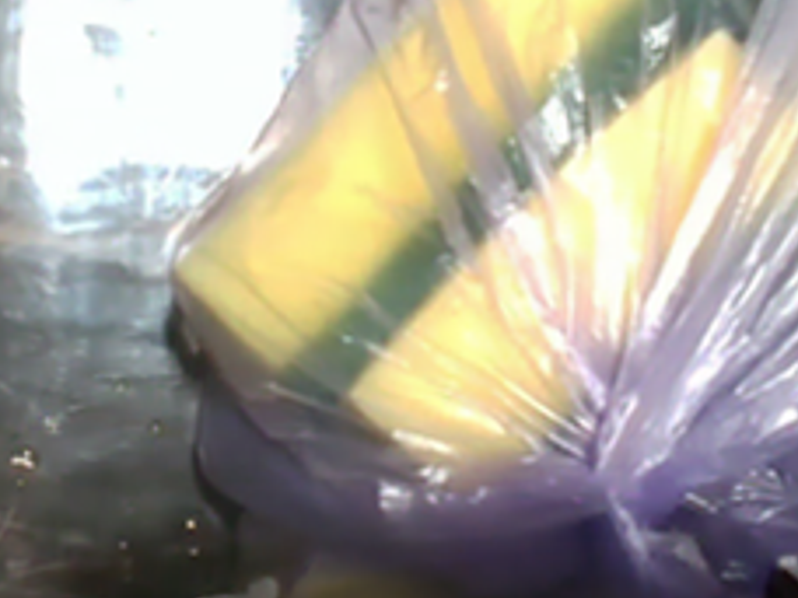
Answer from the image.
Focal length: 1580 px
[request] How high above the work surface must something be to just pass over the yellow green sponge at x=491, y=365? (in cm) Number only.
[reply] 10.9
